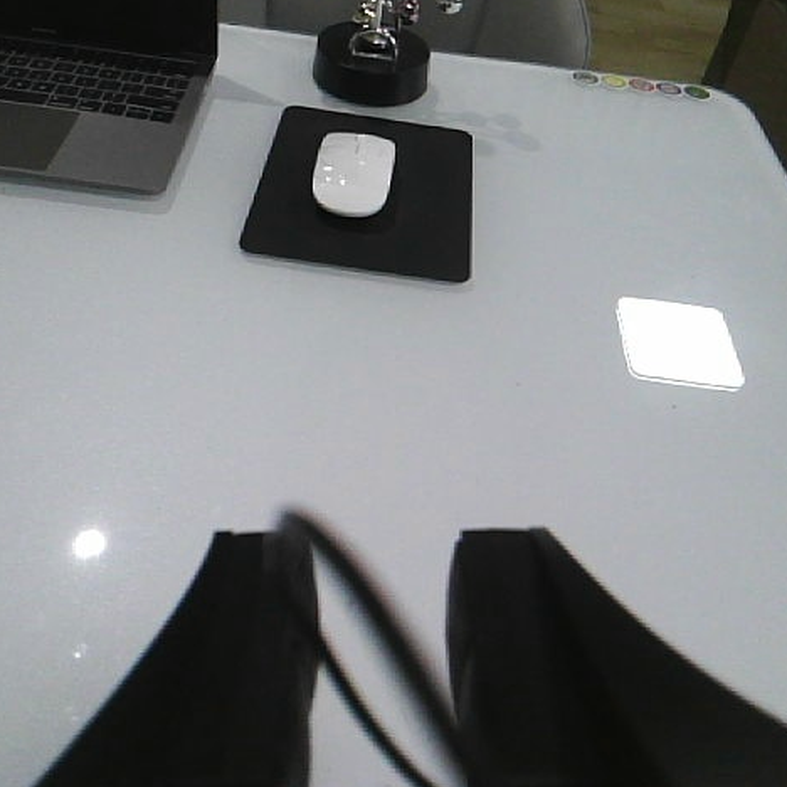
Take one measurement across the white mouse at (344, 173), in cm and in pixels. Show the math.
Physical span ≈ 5.6 cm
Edge pixels: (315, 168), (390, 181)
Apparent span = √((390 - 315)² + (181 - 168)²) = 76 px
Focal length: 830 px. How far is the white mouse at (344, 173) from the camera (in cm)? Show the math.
Depth = focal length × physical span / apparent span = 830 × 5.6 / 76 = 61.2 cm
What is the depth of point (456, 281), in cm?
57.3
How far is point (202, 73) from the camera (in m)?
0.721
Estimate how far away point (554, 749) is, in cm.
8.0
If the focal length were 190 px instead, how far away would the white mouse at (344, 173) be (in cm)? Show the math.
Depth = focal length × physical span / apparent span = 190 × 5.6 / 76 = 14.0 cm
